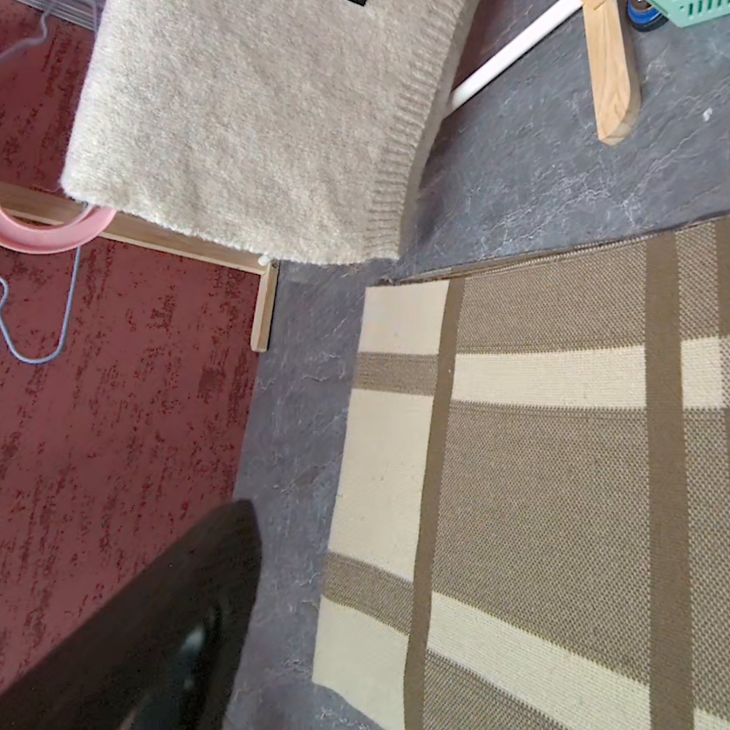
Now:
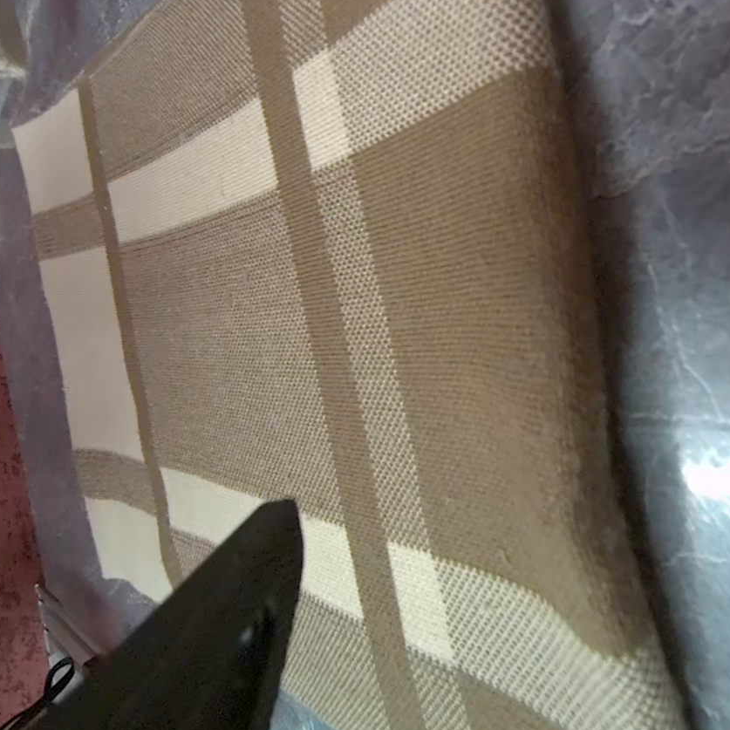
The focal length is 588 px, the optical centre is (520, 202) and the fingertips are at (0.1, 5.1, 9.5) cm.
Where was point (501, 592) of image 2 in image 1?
out of view
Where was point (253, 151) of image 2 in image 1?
[626, 377]
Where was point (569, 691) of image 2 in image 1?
out of view
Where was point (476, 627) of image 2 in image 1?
out of view
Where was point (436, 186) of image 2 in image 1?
out of view
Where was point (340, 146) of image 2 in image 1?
[714, 399]
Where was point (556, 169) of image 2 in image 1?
out of view
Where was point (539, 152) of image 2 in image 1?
out of view
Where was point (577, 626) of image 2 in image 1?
out of view
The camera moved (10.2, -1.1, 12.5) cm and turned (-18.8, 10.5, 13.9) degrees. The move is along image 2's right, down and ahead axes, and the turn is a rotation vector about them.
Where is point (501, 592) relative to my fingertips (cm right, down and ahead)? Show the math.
Match in image 1: out of view, so can't triangulate
Depth ~ 15.8 cm
Right of the camera ~ -0.5 cm
Down from the camera ~ 9.8 cm
From the fingertips = (right, down, depth) - fingertips = (-0.5, 9.8, 15.8) - (0.1, 5.1, 9.5) = (-0.6, 4.7, 6.3) cm
Between the fingers? no
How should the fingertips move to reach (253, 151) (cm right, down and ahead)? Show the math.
Match in image 1: (626, 377)
Lens distortion: small
Corrected for the turn = (626, 377) rotated by (18.8, -10.5, -13.9) degrees = (529, 163)
Disparity in x = 529 - 253 = 276 px
Pixels from centre = 529 - 520 = 9 px
Depth = (focal length * move right - pixels from centre * move ahead) / disparity = (588 * 10.2 - 9 * 12.5) / 276 = (5997.6 - 112.5) / 276 = 5885.1 / 276 = 21.3 cm
Right of the camera ~ -9.7 cm
Down from the camera ~ -1.7 cm
From the fingertips = (right, down, depth) - fingertips = (-9.7, -1.7, 21.3) - (0.1, 5.1, 9.5) = (-9.8, -6.8, 11.8) cm
Between the fingers? no
